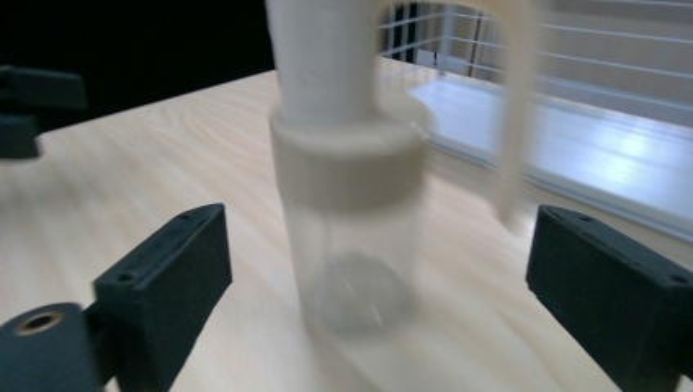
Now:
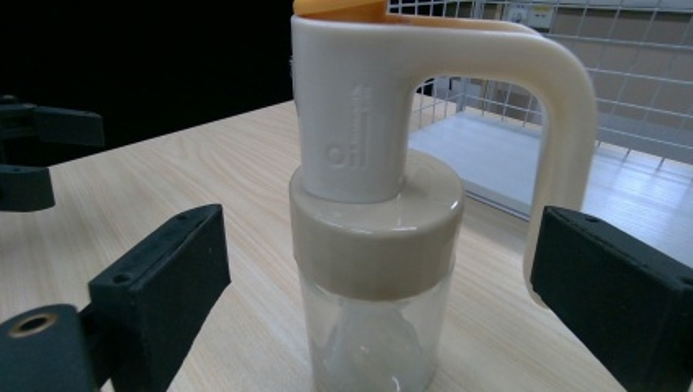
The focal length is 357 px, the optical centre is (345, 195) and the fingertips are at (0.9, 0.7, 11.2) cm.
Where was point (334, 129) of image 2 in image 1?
[305, 52]
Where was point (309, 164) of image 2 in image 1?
[286, 90]
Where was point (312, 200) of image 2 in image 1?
[291, 126]
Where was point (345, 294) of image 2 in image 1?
[324, 211]
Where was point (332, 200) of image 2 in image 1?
[308, 124]
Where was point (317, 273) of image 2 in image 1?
[299, 194]
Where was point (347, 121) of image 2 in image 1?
[316, 44]
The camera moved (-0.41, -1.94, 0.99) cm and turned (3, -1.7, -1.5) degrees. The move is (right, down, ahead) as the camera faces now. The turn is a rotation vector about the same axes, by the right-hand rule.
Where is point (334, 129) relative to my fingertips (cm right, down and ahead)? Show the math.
Same point in image 1: (305, 52)
Lens distortion: small
Corrected for the turn = (305, 52) rotated by (-3, 1.7, 1.5) degrees = (320, 73)
Parallax in y = 73 - 129 = -56 px
Pixels from centre = 73 - 195 = -122 px
Depth = (focal length × move down - pixels from centre × move ahead) / parallax = (357 × (-1.94) - (-122) × 0.99) / (-56) = (-692.58 - (-120.78)) / (-56) = -571.8 / (-56) = 10.2 cm
Right of the camera = (x - centre x) × depth / focal length = (334 - 345) × 10.2 / 357 = -0.3 cm
Down from the camera = (y - centre y) × depth / focal length = (129 - 195) × 10.2 / 357 = -1.9 cm
From the fingertips = (right, down, depth) - fingertips = (-0.3, -1.9, 10.2) - (0.9, 0.7, 11.2) = (-1.2, -2.6, -1.0) cm
Would closing now pinch that exact spot? no
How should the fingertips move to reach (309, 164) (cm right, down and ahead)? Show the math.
Same point in image 1: (286, 90)
Lens distortion: small
Corrected for the turn = (286, 90) rotated by (-3, 1.7, 1.5) degrees = (300, 109)
Parallax in y = 109 - 164 = -55 px
Pixels from centre = 109 - 195 = -86 px
Depth = (focal length × move down - pixels from centre × move ahead) / parallax = (357 × (-1.94) - (-86) × 0.99) / (-55) = (-692.58 - (-85.14)) / (-55) = -607.44 / (-55) = 11.0 cm
Right of the camera = (x - centre x) × depth / focal length = (309 - 345) × 11.0 / 357 = -1.1 cm
Down from the camera = (y - centre y) × depth / focal length = (164 - 195) × 11.0 / 357 = -1.0 cm
From the fingertips = (right, down, depth) - fingertips = (-1.1, -1.0, 11.0) - (0.9, 0.7, 11.2) = (-2.0, -1.7, -0.2) cm
Would closing now pinch that exact spot? maybe
